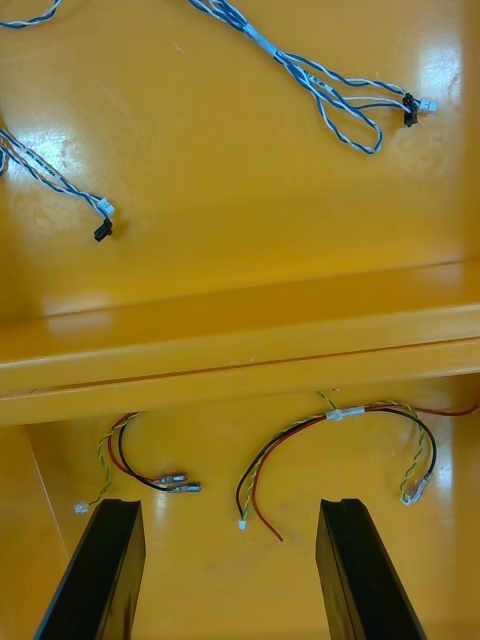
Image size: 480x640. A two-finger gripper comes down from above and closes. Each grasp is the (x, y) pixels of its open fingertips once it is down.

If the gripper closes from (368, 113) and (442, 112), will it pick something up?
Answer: No

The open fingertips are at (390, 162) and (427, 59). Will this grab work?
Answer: Yes

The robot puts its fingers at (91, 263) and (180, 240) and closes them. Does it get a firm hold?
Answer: No

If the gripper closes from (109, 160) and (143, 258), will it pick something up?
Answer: No

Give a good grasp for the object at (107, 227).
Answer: [[80, 208], [123, 236]]

